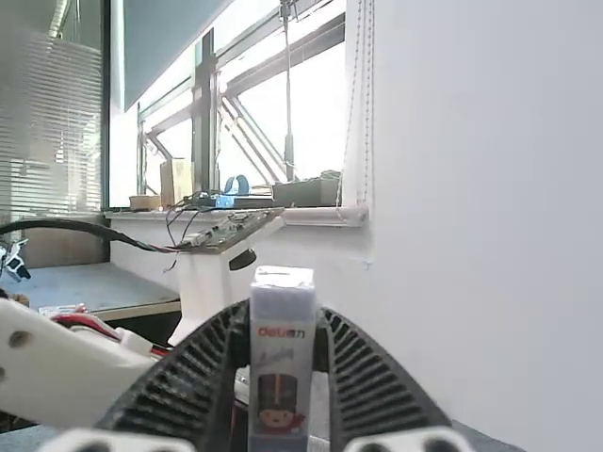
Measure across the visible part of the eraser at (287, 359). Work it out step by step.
True size ≈ 1.7 cm
Endpoints: (251, 359), (313, 360)
Size in pixels = √((313 − 251)² + (360 − 359)²) = 62 px
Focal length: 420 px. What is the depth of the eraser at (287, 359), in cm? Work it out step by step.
Depth = focal length × true size ÷ size in pixels = 420 × 1.7 ÷ 62 = 11.5 cm
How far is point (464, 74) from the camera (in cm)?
56.6
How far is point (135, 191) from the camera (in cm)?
253.8
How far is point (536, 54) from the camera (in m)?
0.493
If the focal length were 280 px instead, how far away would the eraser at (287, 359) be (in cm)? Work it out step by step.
Depth = focal length × true size ÷ size in pixels = 280 × 1.7 ÷ 62 = 7.7 cm
